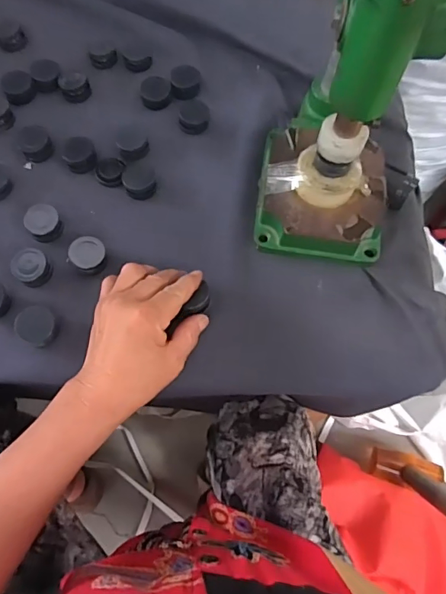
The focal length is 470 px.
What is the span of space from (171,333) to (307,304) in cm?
13.4

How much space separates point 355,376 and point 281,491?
123mm

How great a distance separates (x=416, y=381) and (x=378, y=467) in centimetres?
45.2

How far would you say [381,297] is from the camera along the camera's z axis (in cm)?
43.8

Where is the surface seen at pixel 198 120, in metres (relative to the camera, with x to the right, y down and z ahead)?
(-0.028, -0.191, 0.503)

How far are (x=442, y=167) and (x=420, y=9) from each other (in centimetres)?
70.5

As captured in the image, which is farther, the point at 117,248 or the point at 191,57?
the point at 191,57

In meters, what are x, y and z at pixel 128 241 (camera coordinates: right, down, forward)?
(-0.094, -0.054, 0.454)

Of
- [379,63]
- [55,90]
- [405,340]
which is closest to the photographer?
[379,63]

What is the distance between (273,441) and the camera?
0.44m

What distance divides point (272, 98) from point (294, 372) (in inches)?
12.15

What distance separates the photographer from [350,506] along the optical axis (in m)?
0.74

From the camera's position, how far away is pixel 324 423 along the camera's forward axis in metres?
0.87

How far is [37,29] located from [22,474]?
1.739 ft

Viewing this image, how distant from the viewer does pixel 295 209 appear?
439mm

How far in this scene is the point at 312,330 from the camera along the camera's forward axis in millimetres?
433

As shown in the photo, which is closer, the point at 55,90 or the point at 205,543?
the point at 205,543

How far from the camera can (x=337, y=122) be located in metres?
0.39

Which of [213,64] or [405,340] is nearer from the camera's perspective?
[405,340]

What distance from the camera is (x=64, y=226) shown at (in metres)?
0.45

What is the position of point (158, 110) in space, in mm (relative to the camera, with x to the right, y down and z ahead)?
(-74, -212, 527)

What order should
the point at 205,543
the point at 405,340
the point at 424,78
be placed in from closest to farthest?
1. the point at 205,543
2. the point at 405,340
3. the point at 424,78

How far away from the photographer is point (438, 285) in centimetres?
83.9
